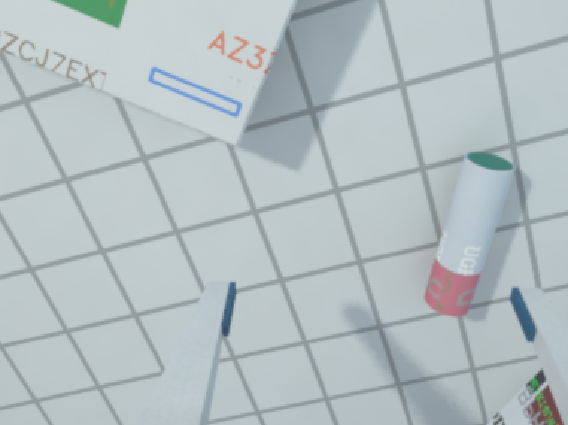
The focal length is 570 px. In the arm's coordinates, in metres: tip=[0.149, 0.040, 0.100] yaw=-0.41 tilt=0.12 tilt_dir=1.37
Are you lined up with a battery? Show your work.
Battery: pixel (468, 231)
Going straight down, the gripper lands at: (363, 210)
Gap right in the picture ≈ 0.029 m
Gap up in the picture ≈ 0.001 m
Picture right, in the arm's axes = (cos(yaw), sin(yaw)) = (cos(-0.41), sin(-0.41)) = (0.917, -0.399)
Picture up, in the arm's axes = (-sin(yaw), cos(yaw)) = (0.399, 0.917)
Move = gap right × picture right + gap up × picture up = 0.029 × (0.917, -0.399) + 0.001 × (0.399, 0.917) = (0.027, -0.011) m
New position = tip + move = (0.149, 0.040) + (0.027, -0.011) = (0.176, 0.029) m
Length of the move = √(0.027² + (-0.011)²) = 0.029 m
Lined up (within 0.02 m)? 0.029 ≥ 0.02, so no
